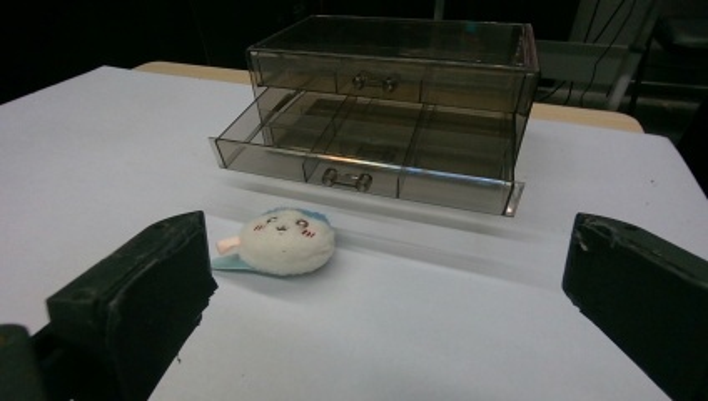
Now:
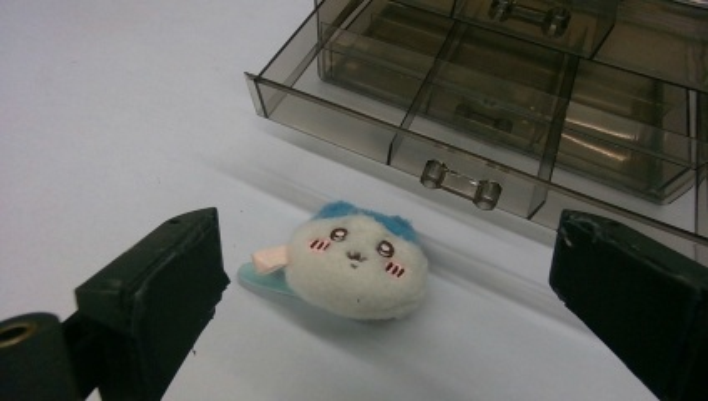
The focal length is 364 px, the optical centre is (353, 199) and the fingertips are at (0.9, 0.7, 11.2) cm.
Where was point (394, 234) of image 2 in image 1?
[309, 216]
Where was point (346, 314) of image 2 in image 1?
[280, 269]
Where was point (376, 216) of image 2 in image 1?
[298, 210]
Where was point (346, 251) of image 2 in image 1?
[276, 226]
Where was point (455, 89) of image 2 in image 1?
[351, 136]
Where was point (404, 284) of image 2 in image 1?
[315, 240]
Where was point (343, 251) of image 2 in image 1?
[274, 227]
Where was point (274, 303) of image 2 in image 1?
[233, 279]
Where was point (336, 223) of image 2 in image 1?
[270, 215]
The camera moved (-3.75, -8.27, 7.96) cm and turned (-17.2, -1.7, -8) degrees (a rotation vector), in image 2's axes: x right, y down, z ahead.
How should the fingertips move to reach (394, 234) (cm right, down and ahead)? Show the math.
In image 1: (309, 216)
Lens distortion: small
With the camera's turn undone = (309, 216) rotated by (17.2, 1.7, 8) degrees = (324, 99)
Disparity in y = 99 - 234 = -135 px
Pixels from centre = 99 - 199 = -100 px
Depth = (focal length * move down - pixels from centre * move ahead) / disparity = (364 * (-8.27) - (-100) * 7.96) / (-135) = (-3010.28 - (-796)) / (-135) = -2214.28 / (-135) = 16.4 cm
Right of the camera = (x - centre x) * depth / focal length = (394 - 353) * 16.4 / 364 = 1.8 cm
Down from the camera = (y - centre y) * depth / focal length = (234 - 199) * 16.4 / 364 = 1.6 cm
From the fingertips = (right, down, depth) - fingertips = (1.8, 1.6, 16.4) - (0.9, 0.7, 11.2) = (0.9, 0.9, 5.2) cm
Between the fingers? no
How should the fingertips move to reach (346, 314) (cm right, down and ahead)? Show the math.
In image 1: (280, 269)
Lens distortion: small
With the camera's turn undone = (280, 269) rotated by (17.2, 1.7, 8) degrees = (290, 149)
Disparity in y = 149 - 314 = -165 px
Pixels from centre = 149 - 199 = -50 px
Depth = (focal length * move down - pixels from centre * move ahead) / disparity = (364 * (-8.27) - (-50) * 7.96) / (-165) = (-3010.28 - (-398)) / (-165) = -2612.28 / (-165) = 15.8 cm
Right of the camera = (x - centre x) * depth / focal length = (346 - 353) * 15.8 / 364 = -0.3 cm
Down from the camera = (y - centre y) * depth / focal length = (314 - 199) * 15.8 / 364 = 5.0 cm
From the fingertips = (right, down, depth) - fingertips = (-0.3, 5.0, 15.8) - (0.9, 0.7, 11.2) = (-1.2, 4.3, 4.6) cm
Between the fingers? no
